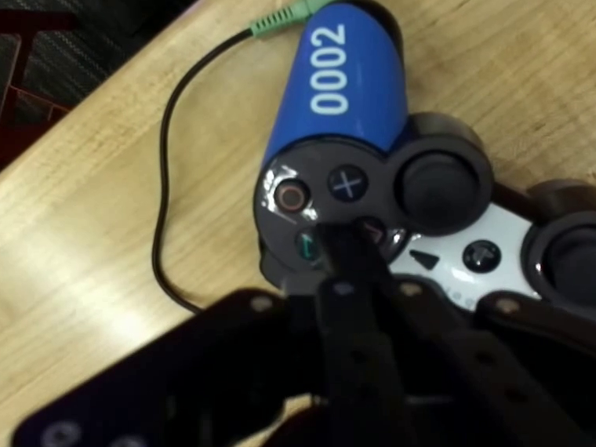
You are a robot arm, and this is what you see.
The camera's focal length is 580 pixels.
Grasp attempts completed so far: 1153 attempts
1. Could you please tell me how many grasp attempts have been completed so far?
So far, 1153 grasp attempts have been completed.
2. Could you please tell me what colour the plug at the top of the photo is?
The plug is light green.
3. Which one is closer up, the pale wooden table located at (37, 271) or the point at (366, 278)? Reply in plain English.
The closer one is the point at (366, 278).
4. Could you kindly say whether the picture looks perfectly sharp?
No, the picture looks somewhat soft and blurry, especially around the dark gripper parts in the foreground.
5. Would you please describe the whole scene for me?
A game controller with round symbol buttons and thumbsticks rests on a light wooden surface, with a plug and a thin black cable at its top end. The dark parts of a gripper reach in from the bottom of the photo and cover some of the controller. A dark area with something reddish shows in the upper left corner.
